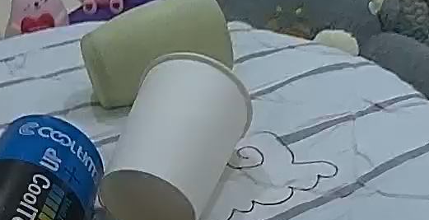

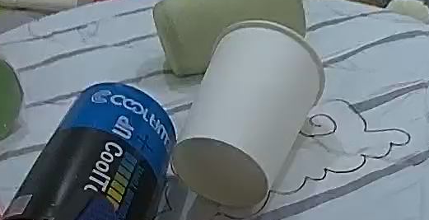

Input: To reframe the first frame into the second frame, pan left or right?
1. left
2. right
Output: 1. left
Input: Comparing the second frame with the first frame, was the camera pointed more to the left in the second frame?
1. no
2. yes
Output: 2. yes
